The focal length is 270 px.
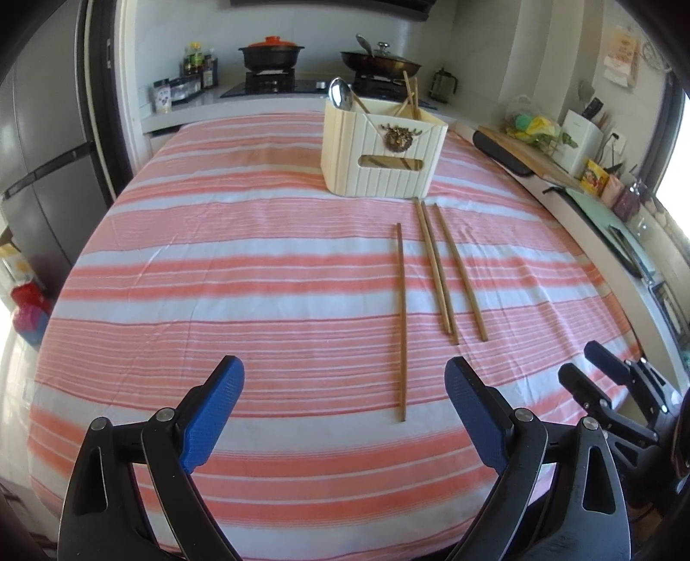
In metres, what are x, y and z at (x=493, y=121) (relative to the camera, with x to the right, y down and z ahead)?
(0.610, -0.664, 0.800)

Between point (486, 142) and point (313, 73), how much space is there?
0.897 m

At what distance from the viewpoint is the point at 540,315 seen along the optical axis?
0.262 metres

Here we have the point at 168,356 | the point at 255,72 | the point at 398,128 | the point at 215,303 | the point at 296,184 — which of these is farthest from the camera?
the point at 255,72

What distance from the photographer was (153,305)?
211 millimetres

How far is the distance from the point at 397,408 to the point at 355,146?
0.972 ft

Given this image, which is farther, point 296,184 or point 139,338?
point 296,184

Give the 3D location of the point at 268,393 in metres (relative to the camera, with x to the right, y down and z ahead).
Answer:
(-0.054, 0.078, 0.178)

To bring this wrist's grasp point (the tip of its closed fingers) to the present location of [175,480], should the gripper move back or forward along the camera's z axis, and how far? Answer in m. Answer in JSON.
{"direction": "back", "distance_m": 0.089}

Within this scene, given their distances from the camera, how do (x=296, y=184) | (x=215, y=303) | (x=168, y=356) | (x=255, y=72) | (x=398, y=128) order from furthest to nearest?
(x=255, y=72) → (x=296, y=184) → (x=398, y=128) → (x=215, y=303) → (x=168, y=356)

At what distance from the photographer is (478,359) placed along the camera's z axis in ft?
0.707

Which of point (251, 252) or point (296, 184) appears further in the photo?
point (296, 184)

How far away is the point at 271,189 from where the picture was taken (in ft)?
1.167

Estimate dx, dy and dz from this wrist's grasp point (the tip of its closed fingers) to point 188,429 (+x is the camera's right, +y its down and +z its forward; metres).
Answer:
(-0.046, 0.008, -0.069)

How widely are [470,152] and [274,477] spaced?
813 millimetres

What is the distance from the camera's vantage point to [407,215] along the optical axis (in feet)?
1.150

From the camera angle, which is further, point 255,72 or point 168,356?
point 255,72

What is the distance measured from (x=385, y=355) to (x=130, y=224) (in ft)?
1.223

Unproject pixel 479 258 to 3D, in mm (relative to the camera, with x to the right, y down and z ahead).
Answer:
(179, -36, 313)

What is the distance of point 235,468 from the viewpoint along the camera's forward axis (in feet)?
0.449

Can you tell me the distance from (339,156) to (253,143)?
26.3 cm

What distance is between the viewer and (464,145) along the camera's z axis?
67.0cm

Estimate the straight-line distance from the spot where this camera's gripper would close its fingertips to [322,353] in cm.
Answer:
8.0

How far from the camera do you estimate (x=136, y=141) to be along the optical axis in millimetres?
534

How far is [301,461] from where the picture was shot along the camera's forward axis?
5.84 inches

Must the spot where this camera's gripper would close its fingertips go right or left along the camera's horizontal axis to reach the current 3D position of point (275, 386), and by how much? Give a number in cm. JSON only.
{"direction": "left", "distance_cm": 4.9}

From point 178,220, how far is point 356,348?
0.909 ft
